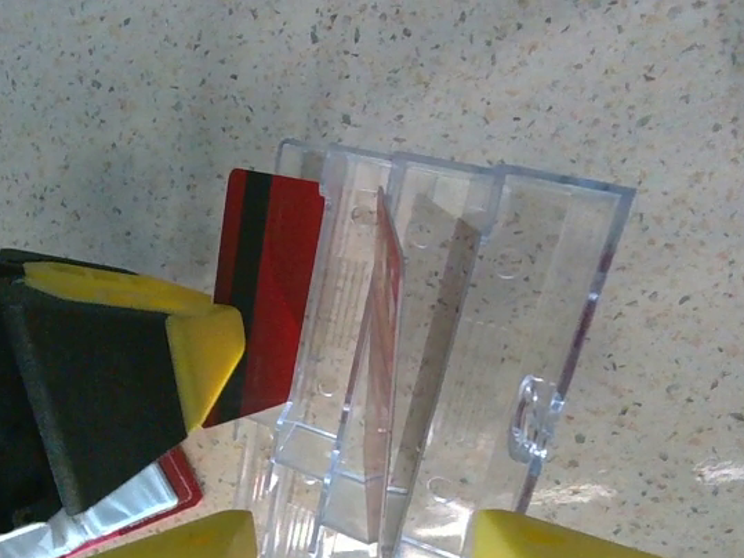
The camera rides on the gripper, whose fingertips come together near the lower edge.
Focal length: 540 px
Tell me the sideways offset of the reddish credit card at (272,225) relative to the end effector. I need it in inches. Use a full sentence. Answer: Taken left-right from the claw, the reddish credit card at (272,225) is located 1 inch to the left.
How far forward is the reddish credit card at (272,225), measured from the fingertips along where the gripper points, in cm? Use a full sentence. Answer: In the pointing direction, the distance still to close between the jaws and the reddish credit card at (272,225) is 10 centimetres.
